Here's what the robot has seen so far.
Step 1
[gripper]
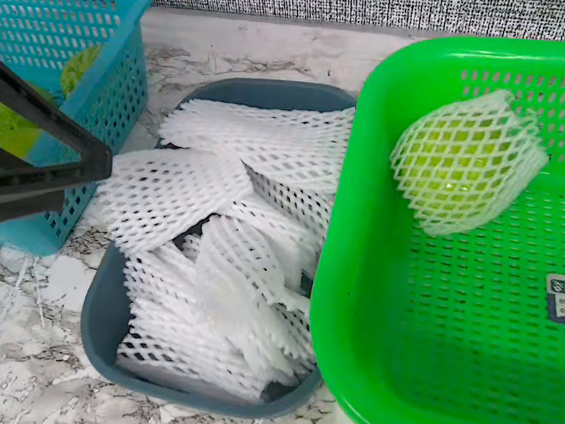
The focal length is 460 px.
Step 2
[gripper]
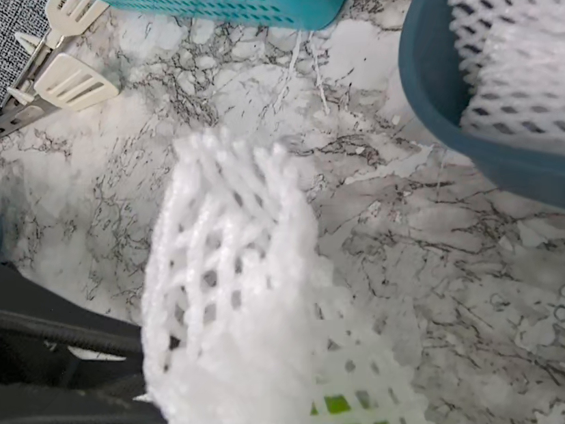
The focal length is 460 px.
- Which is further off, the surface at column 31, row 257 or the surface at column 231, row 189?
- The surface at column 31, row 257.
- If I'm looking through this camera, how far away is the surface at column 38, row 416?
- 0.13 m.
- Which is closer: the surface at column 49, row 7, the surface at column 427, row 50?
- The surface at column 427, row 50.
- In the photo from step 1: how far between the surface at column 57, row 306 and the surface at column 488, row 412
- 0.34 m.
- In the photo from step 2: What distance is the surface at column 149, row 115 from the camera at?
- 0.39 m.
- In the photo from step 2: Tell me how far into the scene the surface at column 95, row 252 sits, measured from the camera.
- 0.37 m.
